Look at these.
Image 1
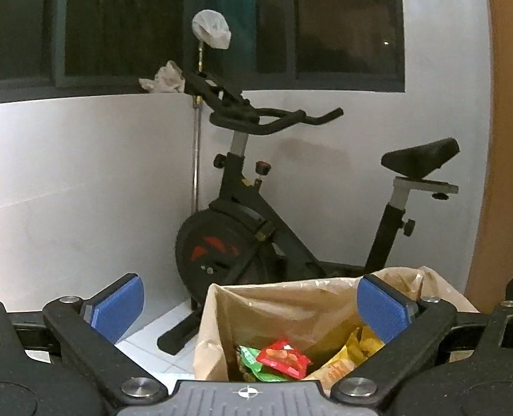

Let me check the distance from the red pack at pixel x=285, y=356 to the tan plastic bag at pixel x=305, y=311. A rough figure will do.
0.06m
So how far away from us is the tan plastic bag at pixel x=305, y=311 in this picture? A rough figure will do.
0.44m
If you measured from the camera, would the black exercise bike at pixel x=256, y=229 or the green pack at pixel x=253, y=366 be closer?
The green pack
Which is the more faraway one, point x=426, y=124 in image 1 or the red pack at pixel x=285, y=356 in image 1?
Point x=426, y=124 in image 1
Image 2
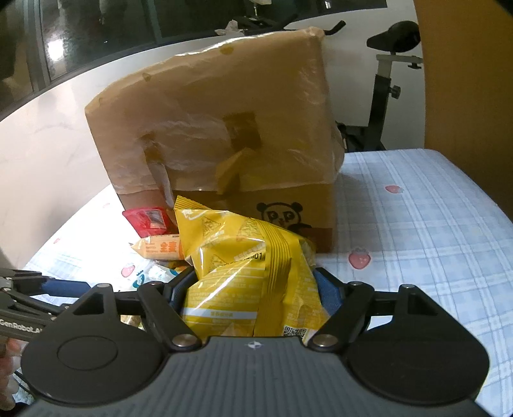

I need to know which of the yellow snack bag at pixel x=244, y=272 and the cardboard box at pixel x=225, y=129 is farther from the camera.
The cardboard box
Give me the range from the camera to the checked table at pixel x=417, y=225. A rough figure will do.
0.25m
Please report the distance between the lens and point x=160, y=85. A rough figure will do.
0.19m
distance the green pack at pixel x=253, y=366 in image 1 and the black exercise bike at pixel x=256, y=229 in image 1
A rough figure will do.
0.86m
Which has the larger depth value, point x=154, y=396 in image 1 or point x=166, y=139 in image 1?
Point x=166, y=139 in image 1
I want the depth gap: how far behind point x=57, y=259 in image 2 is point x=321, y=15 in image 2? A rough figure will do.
0.61m
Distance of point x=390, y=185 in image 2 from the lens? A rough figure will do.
0.33m
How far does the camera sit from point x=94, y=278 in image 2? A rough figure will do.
0.29m
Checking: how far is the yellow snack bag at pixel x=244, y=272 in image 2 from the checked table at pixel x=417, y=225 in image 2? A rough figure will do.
0.25m
